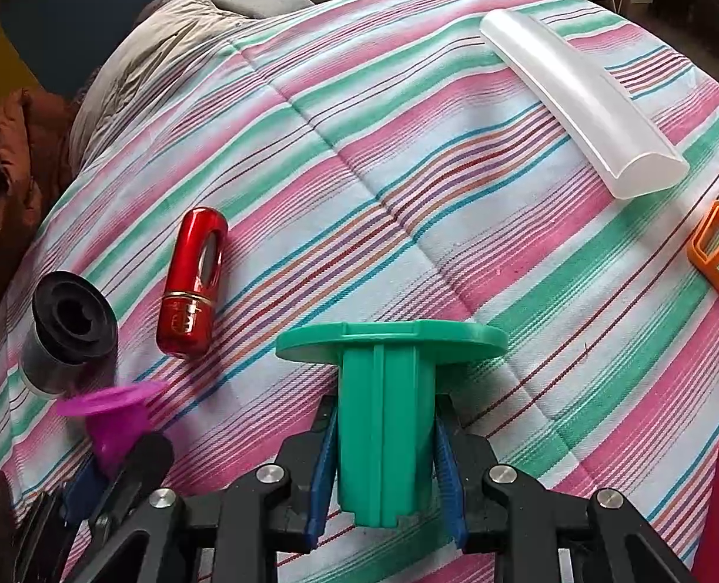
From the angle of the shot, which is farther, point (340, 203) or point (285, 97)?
point (285, 97)

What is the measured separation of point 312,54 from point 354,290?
20.2cm

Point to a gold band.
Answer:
(191,295)

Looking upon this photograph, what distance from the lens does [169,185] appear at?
21.1 cm

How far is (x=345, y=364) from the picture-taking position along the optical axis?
10.4cm

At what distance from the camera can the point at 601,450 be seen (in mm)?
100

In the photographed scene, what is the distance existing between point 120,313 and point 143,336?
31 mm

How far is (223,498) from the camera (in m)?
0.07

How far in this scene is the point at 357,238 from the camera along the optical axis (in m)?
0.16

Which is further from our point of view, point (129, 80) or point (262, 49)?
point (129, 80)

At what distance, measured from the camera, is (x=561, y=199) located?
0.14 metres

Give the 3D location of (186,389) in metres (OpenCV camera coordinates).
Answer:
(-0.082, 0.045, 0.152)

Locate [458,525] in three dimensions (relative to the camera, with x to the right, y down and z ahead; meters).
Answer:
(0.021, 0.051, 0.065)

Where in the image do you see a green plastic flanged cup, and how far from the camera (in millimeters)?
(387,416), 96 millimeters

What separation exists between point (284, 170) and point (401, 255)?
3.38 inches

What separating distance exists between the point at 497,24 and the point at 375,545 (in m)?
0.28

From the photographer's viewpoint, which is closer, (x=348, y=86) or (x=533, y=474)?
(x=533, y=474)

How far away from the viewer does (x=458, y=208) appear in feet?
0.50

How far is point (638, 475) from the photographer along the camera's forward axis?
0.09 metres
